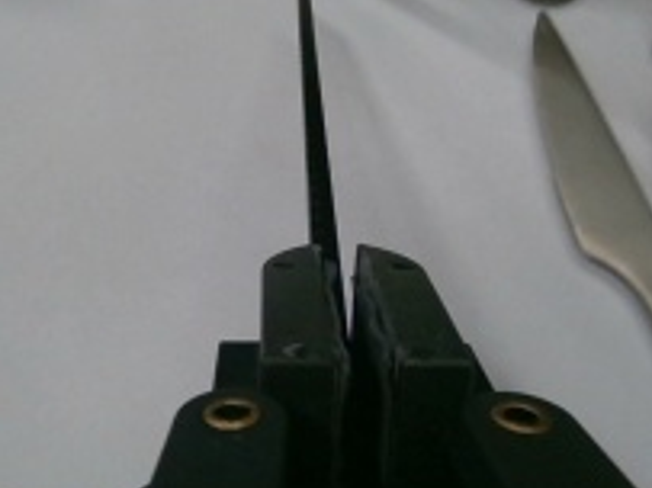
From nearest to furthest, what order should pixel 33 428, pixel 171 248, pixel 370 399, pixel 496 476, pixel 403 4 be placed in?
pixel 496 476 → pixel 370 399 → pixel 33 428 → pixel 171 248 → pixel 403 4

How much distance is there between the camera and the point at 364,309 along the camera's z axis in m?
0.09

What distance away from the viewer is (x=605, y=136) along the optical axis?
0.21m

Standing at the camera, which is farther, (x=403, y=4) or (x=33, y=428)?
(x=403, y=4)

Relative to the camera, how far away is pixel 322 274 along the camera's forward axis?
96mm

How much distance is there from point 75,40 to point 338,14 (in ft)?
0.35

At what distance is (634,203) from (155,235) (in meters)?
0.13

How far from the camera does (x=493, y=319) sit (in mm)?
178

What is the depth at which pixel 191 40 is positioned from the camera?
265 millimetres

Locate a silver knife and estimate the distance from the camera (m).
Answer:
(615,229), 0.188 m

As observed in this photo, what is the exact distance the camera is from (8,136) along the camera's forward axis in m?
0.24

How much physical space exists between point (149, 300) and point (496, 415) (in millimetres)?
139

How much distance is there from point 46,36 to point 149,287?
14.3 cm

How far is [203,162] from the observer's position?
22.4 centimetres

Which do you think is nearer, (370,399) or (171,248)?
(370,399)

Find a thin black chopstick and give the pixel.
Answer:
(316, 139)

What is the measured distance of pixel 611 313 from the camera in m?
0.18

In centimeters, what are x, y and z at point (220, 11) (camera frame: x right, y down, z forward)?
(-4.2, -9.2, 27.4)

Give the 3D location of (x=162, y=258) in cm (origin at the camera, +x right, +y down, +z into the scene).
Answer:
(-4.8, 0.4, 20.2)
